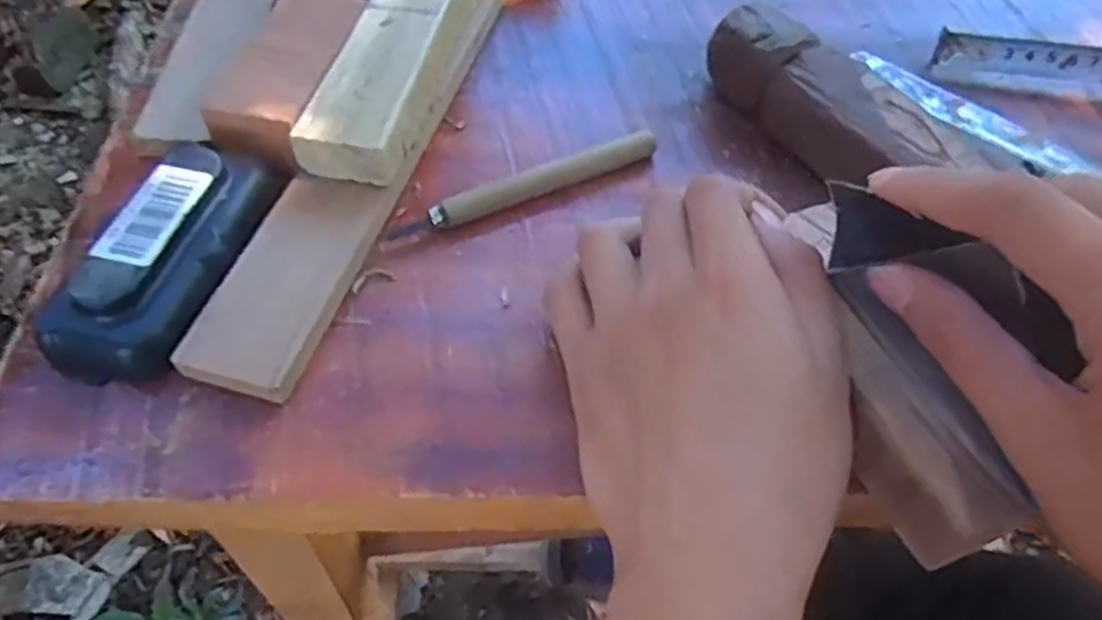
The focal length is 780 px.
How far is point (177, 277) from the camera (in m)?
0.293
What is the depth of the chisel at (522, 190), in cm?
33.9
